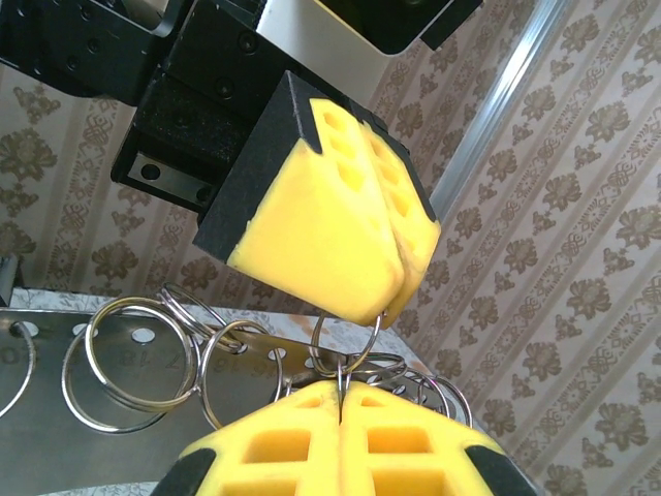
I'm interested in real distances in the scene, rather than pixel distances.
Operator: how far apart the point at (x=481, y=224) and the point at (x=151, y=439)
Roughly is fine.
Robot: About 71 cm apart.
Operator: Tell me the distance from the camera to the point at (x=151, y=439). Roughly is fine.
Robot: Estimated at 41 cm.
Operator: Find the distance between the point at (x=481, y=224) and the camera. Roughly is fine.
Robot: I'd say 85 cm.
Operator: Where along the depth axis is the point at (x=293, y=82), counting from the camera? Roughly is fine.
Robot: It's 11 cm away.
